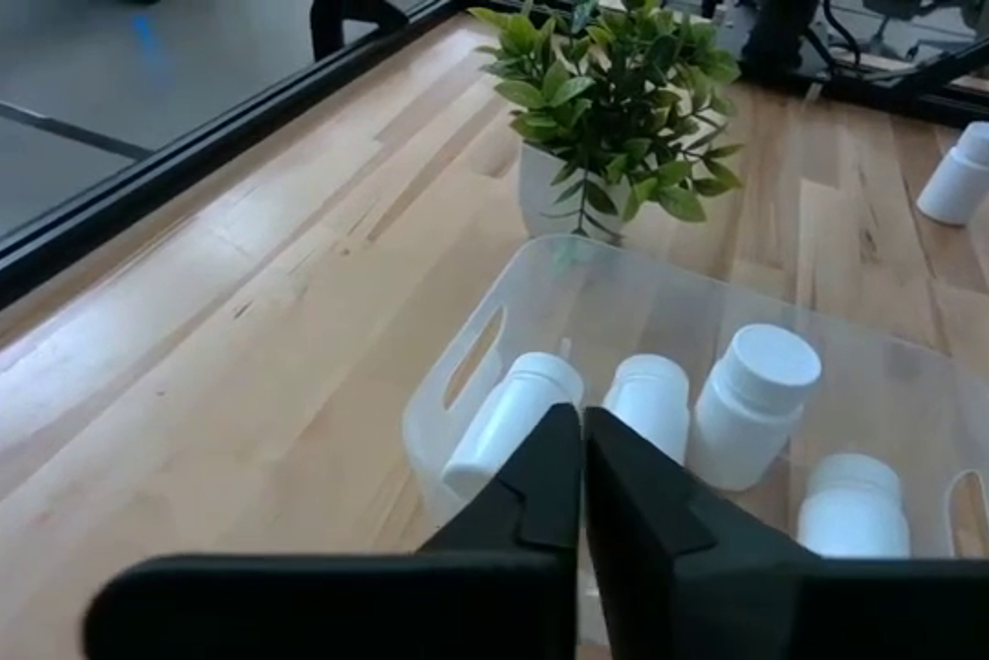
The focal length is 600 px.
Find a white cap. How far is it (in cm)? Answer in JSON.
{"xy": [770, 365], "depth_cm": 23.9}
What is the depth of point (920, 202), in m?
0.481
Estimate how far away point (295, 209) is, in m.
0.399
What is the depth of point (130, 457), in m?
0.262
